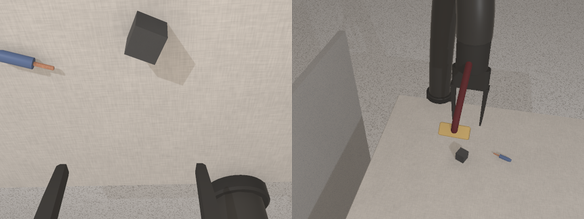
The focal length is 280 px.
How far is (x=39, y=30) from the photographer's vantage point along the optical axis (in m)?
0.239

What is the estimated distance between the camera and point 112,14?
227 mm

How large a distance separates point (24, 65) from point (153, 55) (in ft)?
0.381

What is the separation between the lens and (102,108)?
0.296 m

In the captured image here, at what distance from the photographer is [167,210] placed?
198.3cm

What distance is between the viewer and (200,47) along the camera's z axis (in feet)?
0.799

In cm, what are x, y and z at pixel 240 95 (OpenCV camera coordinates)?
(9.5, -1.4, 27.7)

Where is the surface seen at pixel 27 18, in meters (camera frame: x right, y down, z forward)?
(-0.096, -0.074, 0.233)

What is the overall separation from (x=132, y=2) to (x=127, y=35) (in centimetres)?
2.9

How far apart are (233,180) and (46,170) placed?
245 mm

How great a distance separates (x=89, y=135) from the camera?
1.070 ft

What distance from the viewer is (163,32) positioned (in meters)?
0.214

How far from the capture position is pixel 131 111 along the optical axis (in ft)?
0.978

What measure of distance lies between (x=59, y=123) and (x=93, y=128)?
0.037 meters

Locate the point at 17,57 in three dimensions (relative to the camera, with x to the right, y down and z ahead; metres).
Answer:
(-0.112, -0.045, 0.248)

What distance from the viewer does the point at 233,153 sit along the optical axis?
0.339m
